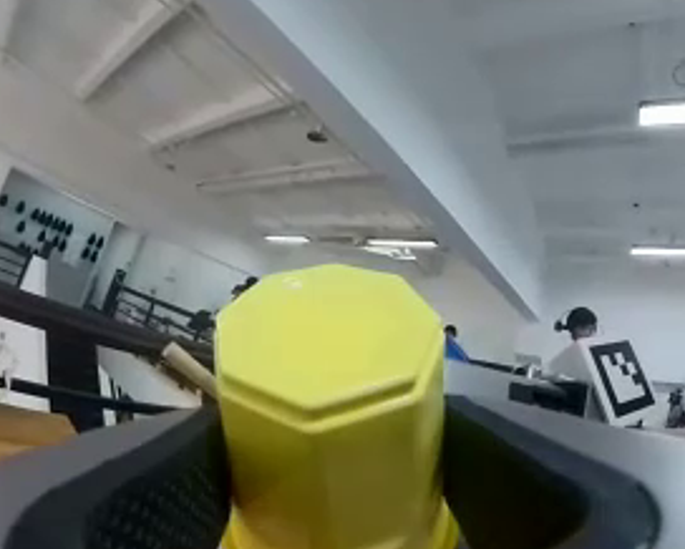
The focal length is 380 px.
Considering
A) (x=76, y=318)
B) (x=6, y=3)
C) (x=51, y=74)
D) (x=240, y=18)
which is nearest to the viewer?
(x=76, y=318)

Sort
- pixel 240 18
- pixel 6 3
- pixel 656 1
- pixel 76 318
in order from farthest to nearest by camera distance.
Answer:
1. pixel 6 3
2. pixel 656 1
3. pixel 240 18
4. pixel 76 318

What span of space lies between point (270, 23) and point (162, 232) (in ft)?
22.224

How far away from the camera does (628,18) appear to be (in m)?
2.077

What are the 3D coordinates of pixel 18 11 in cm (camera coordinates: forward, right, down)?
(327.0, -429.8, -328.6)

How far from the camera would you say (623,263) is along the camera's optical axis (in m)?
4.980

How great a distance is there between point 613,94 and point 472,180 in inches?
65.58

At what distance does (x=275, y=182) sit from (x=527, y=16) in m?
4.463

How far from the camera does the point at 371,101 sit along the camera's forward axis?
5.971ft

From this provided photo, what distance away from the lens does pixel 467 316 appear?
20.004 feet

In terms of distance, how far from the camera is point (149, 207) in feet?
22.961

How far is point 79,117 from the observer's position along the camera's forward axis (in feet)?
18.135

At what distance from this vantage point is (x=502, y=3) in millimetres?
2362

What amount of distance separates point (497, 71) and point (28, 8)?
225.08 inches

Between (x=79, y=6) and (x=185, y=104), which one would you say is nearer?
(x=79, y=6)

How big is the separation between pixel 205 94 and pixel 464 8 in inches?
143.35

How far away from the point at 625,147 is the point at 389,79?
9.905 feet

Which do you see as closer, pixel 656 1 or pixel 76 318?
pixel 76 318

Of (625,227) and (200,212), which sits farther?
(200,212)

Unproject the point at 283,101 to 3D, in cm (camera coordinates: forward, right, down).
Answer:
(401.8, -68.1, -197.0)

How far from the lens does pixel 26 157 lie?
16.568ft

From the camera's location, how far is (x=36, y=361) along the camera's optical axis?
3.306 metres

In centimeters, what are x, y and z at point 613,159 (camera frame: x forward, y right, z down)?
(352.5, 296.9, -114.9)
